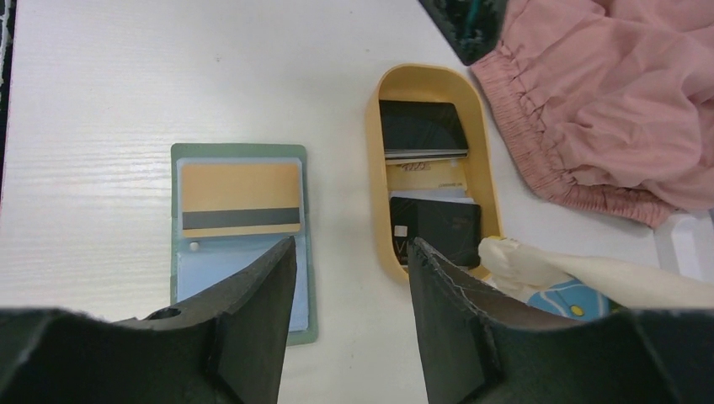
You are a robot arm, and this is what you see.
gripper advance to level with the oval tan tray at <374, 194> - 4.7 inches.
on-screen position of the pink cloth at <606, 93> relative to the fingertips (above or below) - Above.
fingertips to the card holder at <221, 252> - 6.2 inches.
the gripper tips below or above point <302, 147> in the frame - Below.
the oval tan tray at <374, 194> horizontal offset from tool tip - 0.7 inches right.
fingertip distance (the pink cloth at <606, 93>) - 13.3 inches.
